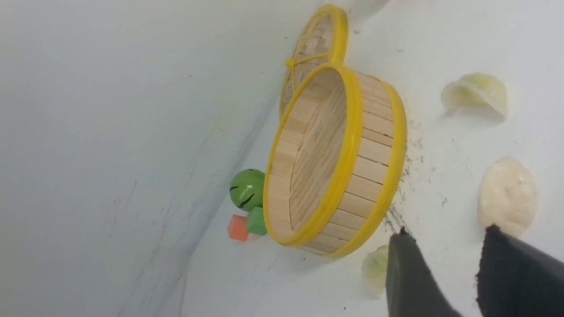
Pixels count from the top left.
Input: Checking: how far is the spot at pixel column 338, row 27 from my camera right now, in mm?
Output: approximately 594 mm
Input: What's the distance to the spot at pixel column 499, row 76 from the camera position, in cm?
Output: approximately 31.6 cm
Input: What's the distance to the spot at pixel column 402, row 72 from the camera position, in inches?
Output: approximately 17.4 in
